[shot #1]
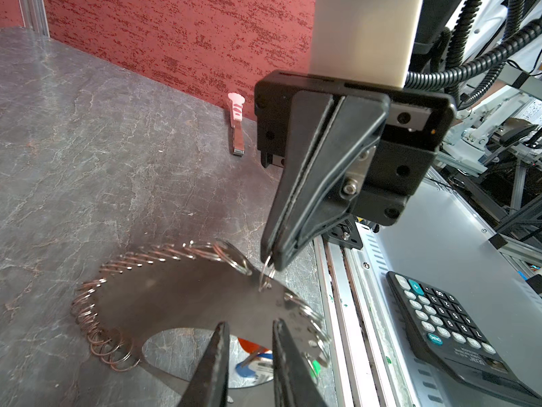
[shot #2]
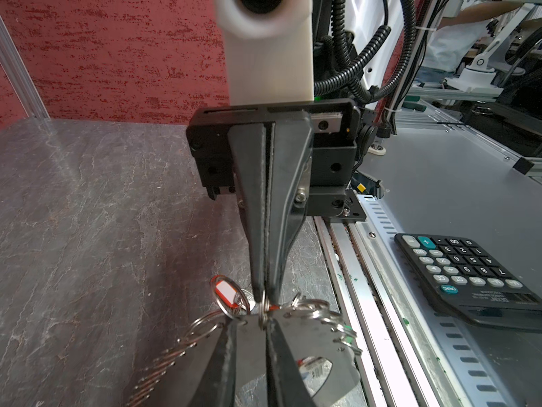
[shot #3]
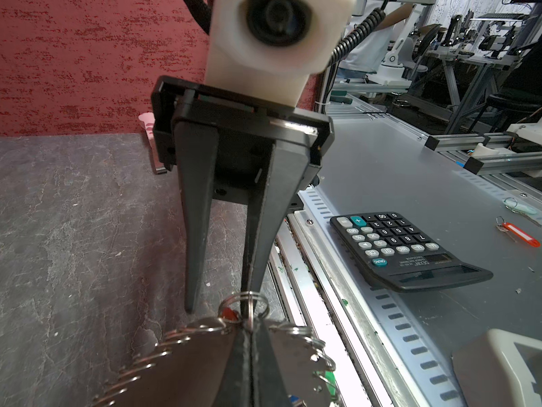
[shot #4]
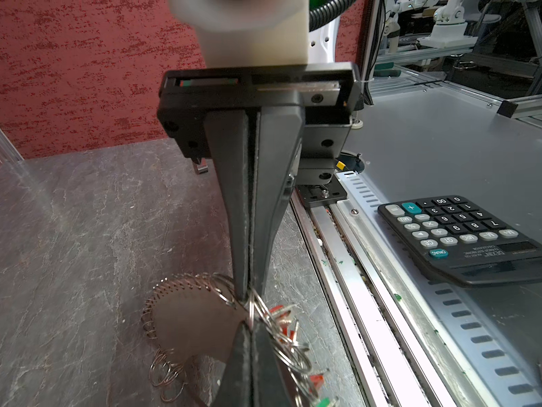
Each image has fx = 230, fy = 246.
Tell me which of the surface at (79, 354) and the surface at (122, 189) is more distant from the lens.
the surface at (122, 189)

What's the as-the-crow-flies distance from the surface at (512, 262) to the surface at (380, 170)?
21cm

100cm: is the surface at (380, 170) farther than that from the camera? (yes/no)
no

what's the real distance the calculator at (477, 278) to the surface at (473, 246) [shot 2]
7cm

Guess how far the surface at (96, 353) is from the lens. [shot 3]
20cm

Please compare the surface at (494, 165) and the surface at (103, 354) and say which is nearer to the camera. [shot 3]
the surface at (103, 354)

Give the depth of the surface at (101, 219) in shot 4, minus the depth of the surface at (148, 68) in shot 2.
-21cm

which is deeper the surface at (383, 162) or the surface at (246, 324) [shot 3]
the surface at (383, 162)

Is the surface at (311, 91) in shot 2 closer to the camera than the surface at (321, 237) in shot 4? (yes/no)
yes

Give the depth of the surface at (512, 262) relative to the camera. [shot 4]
24cm

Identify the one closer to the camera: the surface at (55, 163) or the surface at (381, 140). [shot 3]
the surface at (55, 163)

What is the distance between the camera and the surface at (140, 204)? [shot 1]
28cm

